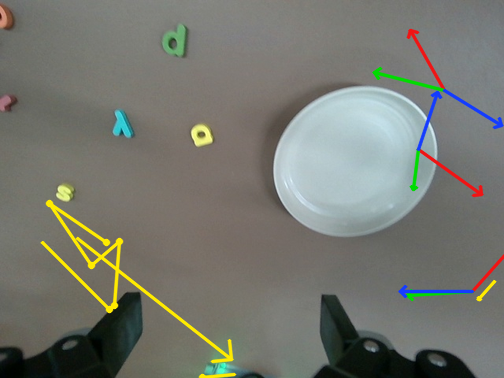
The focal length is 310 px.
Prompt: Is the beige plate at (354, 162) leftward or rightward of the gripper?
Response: Aligning the TCP with the beige plate at (354, 162) requires a shift to the right.

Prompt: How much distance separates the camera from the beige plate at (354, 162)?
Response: From where the picture was taken, the beige plate at (354, 162) is about 39.4 cm away.

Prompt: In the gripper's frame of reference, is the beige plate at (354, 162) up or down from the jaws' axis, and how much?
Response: Looking through the wrist camera, the vertical separation between the gripper's forward line and the beige plate at (354, 162) is 6.8 cm up.

